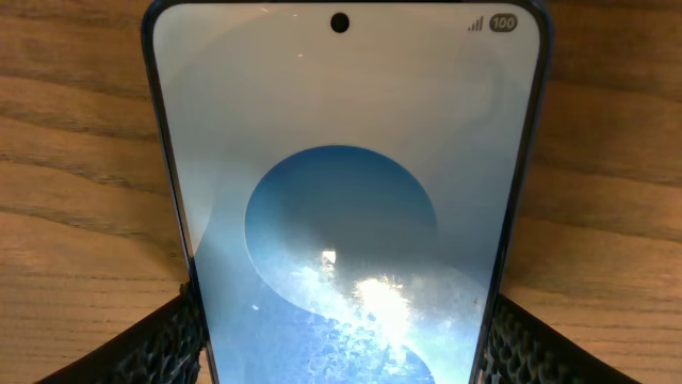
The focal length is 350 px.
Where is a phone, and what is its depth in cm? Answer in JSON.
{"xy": [346, 110], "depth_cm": 6.7}
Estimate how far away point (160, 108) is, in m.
0.068
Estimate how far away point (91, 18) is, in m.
0.070
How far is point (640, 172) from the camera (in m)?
0.078
